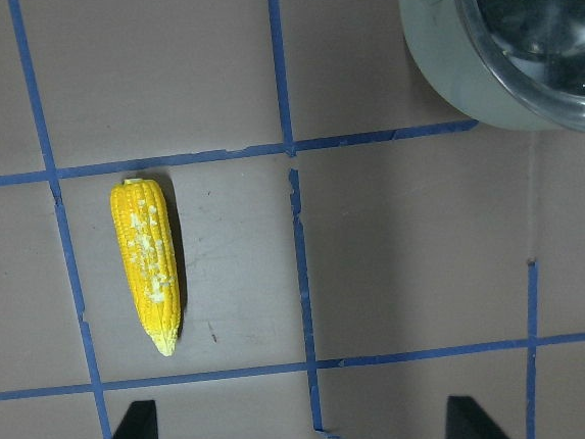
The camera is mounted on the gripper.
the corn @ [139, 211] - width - 46 mm.
